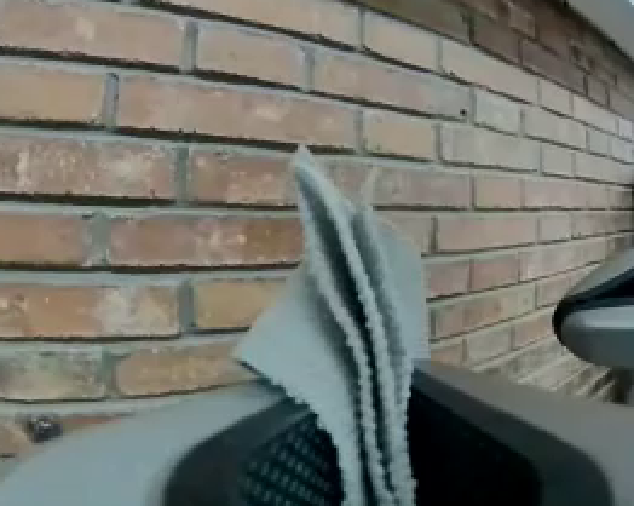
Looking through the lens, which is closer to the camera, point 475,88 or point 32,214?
point 32,214

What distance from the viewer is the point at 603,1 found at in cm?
41.4

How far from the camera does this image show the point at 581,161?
59.1 centimetres

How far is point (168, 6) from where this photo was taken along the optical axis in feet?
0.911

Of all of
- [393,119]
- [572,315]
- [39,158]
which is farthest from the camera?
[393,119]

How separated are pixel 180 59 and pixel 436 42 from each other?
0.317 metres

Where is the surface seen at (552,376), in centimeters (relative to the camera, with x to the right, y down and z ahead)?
(46.3, 26.6, 64.6)

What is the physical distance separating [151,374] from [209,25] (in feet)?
1.076

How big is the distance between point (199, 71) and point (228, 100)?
0.124ft

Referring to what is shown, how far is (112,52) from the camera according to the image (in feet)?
0.883

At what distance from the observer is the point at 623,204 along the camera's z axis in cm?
70.9

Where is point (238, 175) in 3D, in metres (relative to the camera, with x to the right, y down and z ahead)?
(-0.074, -0.071, 0.335)

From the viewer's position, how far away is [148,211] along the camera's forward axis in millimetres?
308

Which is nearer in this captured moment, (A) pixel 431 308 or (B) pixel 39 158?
(B) pixel 39 158

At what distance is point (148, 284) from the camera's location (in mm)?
319

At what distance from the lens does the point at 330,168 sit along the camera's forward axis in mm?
372

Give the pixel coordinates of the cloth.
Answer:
(361, 349)

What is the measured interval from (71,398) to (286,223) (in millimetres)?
260
